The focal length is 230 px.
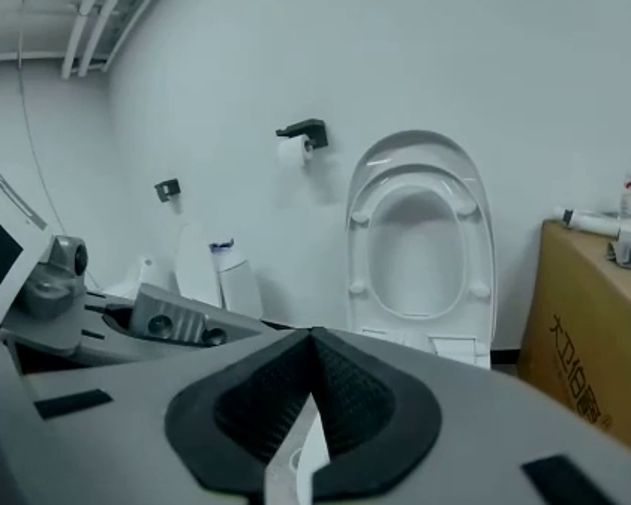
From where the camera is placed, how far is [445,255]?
20.96 inches

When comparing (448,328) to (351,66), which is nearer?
(448,328)

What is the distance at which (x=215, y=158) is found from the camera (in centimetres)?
111.1

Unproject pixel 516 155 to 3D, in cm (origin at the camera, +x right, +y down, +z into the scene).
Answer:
(64.0, -28.4, 53.3)

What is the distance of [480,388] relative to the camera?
0.057 m

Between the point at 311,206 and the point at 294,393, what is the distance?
0.898 meters

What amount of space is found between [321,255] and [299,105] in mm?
657

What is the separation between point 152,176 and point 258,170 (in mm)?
1158

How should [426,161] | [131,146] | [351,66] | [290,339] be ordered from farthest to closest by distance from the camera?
[131,146] > [351,66] > [426,161] > [290,339]

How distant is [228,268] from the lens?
0.957 metres

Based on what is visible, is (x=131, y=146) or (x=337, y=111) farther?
(x=131, y=146)

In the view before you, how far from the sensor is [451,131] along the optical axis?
600 millimetres

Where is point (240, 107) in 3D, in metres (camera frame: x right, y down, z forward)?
(-0.363, -0.689, 0.913)

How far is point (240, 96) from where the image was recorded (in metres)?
0.889

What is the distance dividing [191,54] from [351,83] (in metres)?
1.042

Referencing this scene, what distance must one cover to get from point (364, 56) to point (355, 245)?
668mm

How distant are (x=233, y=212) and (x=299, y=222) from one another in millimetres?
430

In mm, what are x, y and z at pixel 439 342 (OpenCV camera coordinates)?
(322, 242, 543)

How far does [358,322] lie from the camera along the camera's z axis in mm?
654

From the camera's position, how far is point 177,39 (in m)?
0.902

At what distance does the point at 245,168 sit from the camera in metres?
1.044

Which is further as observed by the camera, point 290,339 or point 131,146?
point 131,146

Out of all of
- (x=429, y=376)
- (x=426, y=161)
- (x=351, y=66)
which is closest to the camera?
(x=429, y=376)
